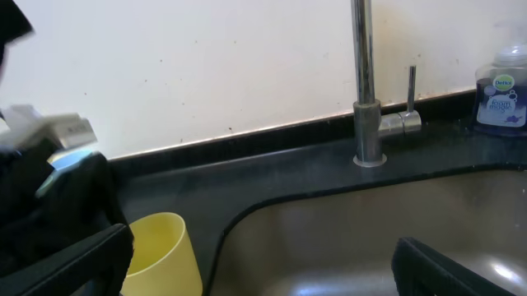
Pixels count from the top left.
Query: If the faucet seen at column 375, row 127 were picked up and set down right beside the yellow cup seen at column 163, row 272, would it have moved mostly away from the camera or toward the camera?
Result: Toward the camera.
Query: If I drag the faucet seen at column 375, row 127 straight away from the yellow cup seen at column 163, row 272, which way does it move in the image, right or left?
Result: Right.
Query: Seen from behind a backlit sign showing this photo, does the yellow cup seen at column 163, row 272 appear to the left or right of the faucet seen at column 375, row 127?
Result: Right.
